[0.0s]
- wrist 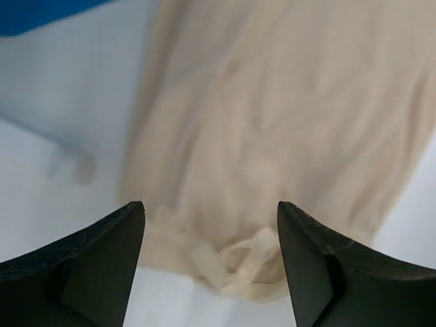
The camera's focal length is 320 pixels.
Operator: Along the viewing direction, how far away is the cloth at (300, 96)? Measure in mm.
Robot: 233
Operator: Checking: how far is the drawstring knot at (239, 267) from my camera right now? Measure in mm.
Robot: 266
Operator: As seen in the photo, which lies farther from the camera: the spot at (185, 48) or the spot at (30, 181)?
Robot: spot at (30, 181)
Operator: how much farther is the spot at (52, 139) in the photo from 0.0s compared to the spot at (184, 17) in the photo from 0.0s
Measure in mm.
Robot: 36
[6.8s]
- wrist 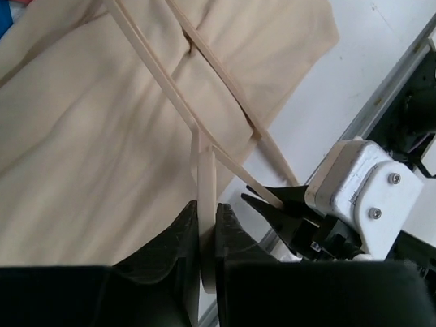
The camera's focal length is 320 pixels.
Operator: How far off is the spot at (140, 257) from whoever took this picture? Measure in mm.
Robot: 82
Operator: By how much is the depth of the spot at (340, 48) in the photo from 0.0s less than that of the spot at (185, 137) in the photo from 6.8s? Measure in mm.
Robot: 82
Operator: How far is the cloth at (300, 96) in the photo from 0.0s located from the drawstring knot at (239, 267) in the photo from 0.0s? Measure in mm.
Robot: 147
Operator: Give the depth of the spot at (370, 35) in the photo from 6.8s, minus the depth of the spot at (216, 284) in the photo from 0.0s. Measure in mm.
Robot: 144
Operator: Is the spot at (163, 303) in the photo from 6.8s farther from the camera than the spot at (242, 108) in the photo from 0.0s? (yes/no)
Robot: no
